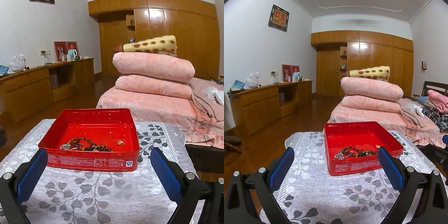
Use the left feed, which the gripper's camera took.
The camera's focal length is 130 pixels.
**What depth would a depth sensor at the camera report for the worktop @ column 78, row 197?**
0.22 m

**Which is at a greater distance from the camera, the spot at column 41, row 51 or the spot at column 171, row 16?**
the spot at column 171, row 16

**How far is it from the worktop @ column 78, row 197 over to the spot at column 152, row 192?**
0.16 m

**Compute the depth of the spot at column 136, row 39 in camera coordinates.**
2.95 m

